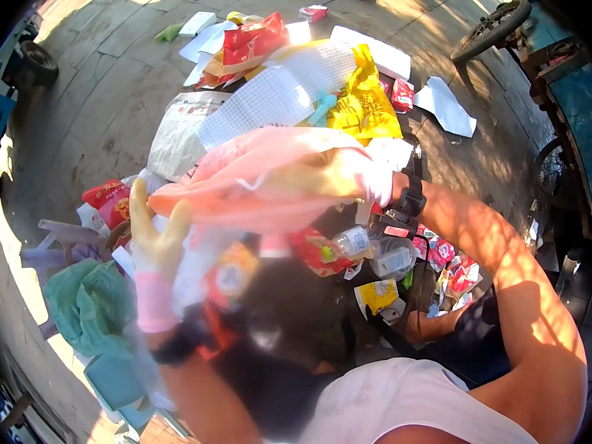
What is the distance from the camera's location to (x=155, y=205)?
1.040 ft

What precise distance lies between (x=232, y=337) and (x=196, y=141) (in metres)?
0.521

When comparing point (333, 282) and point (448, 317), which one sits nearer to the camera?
point (448, 317)

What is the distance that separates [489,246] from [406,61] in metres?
0.718

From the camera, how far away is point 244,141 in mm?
281

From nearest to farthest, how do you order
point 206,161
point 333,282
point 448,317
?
point 206,161, point 448,317, point 333,282

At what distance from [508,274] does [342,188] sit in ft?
0.845

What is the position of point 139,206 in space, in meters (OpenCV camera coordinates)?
(-0.203, -0.023, 0.244)

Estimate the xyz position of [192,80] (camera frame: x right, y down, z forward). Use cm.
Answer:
(-32.7, -45.8, 57.3)

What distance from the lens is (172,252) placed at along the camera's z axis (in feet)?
0.785

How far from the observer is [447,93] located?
62.0cm

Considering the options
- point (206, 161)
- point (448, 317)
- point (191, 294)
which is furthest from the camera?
point (191, 294)

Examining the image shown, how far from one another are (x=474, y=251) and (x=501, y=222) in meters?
0.063

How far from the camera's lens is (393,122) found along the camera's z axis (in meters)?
0.574

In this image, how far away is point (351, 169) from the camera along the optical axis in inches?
10.54

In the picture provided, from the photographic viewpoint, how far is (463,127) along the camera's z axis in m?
0.637

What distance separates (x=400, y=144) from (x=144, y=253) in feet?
2.062

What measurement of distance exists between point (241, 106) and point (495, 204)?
0.983m

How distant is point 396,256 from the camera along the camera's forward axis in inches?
24.00

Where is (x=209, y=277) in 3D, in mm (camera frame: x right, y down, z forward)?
(-218, 137, 529)

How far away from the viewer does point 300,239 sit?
0.552 meters
